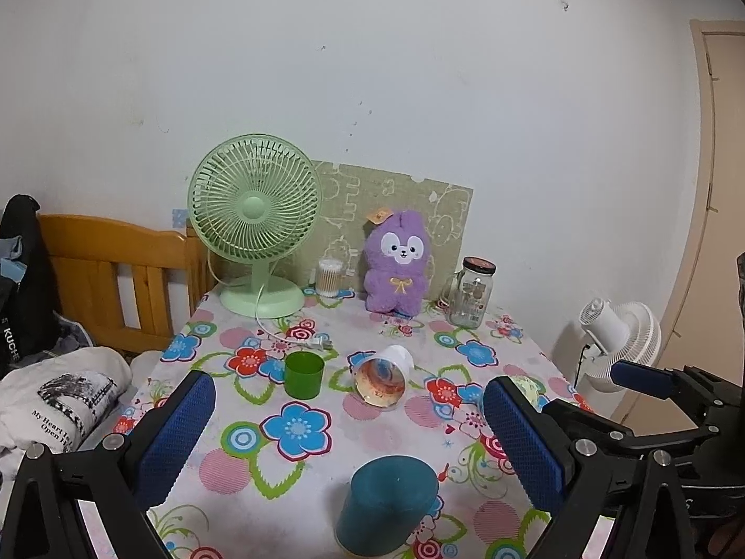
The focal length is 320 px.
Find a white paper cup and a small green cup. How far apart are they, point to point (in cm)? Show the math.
White paper cup: at (384, 377), depth ≈ 47.3 cm
Small green cup: at (303, 374), depth ≈ 39.3 cm
Offset across the image ≈ 11.4 cm
Depth offset = 47.3 - 39.3 = 8.0 cm
Distance = √(offset across the image² + depth offset²) = √(11.4² + 8.0²) = 13.9 cm
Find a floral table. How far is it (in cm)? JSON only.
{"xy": [260, 508], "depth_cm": 24.7}
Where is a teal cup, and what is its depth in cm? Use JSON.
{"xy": [386, 506], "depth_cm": 17.4}
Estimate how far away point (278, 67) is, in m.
0.571
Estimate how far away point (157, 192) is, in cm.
64.6
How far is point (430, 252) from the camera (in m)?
0.692
